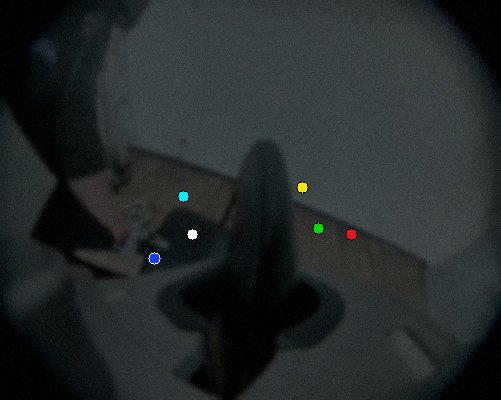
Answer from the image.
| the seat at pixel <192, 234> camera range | 0.41 metres. |
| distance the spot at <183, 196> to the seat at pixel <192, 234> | 0.80 metres. |
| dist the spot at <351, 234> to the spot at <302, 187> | 0.92 metres. |
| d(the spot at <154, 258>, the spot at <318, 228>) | 1.33 metres. |
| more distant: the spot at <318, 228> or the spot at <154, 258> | The spot at <318, 228>. |
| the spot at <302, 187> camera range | 1.08 metres. |
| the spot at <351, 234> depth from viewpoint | 1.18 metres. |
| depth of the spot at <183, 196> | 1.06 metres. |
